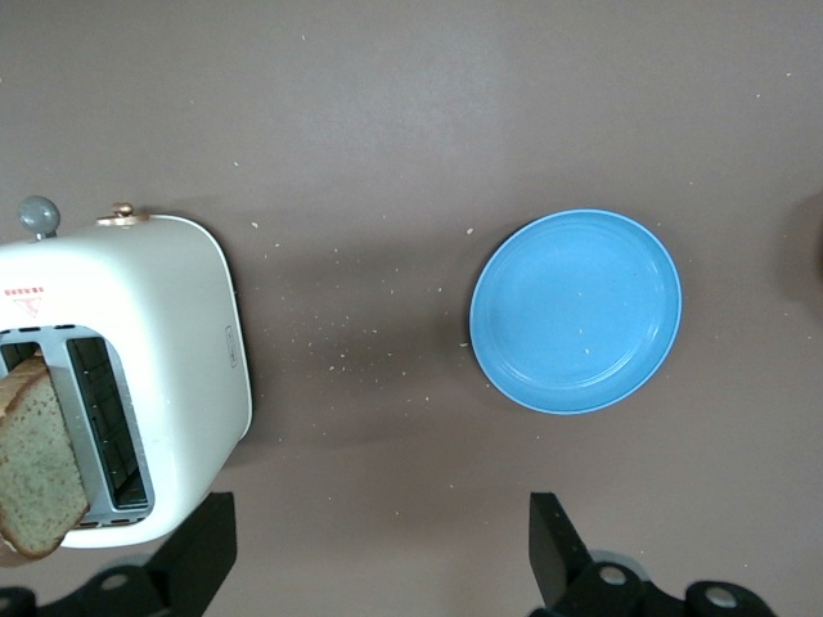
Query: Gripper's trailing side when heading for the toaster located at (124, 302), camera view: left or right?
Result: right
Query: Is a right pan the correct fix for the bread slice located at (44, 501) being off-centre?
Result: no
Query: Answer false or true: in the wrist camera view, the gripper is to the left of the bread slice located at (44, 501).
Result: false
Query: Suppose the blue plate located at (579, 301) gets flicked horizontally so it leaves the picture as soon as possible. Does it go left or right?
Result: right
